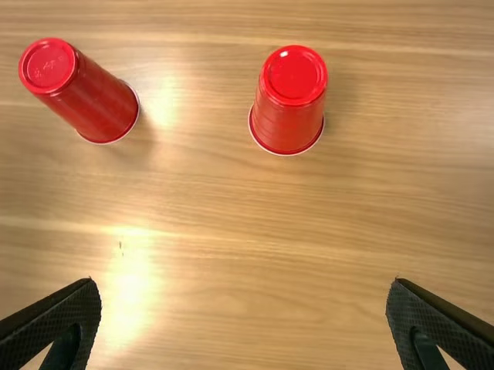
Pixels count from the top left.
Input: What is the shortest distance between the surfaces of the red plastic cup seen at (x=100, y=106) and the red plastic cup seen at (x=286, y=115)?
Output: 149 millimeters
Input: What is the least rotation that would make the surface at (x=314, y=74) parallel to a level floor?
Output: 4°
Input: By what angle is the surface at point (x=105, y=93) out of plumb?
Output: 6°
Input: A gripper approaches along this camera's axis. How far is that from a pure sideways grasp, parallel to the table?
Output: 81°
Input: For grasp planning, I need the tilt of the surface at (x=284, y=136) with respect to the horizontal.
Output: 80°
